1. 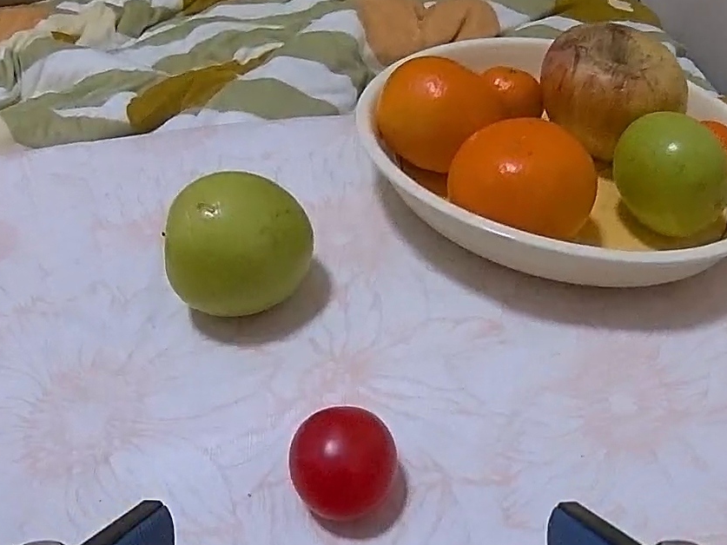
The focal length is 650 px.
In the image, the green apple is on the left.
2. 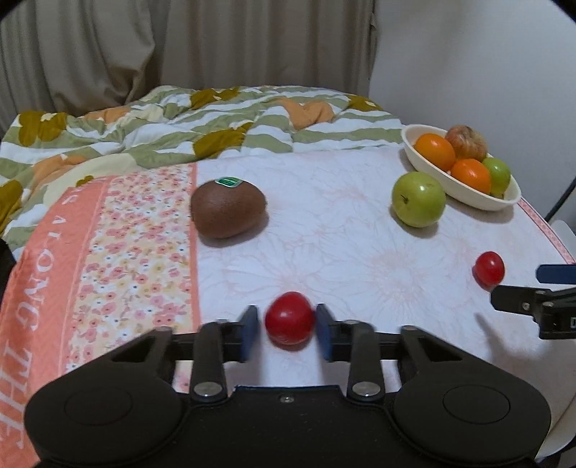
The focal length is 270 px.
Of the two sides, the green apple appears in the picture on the right.
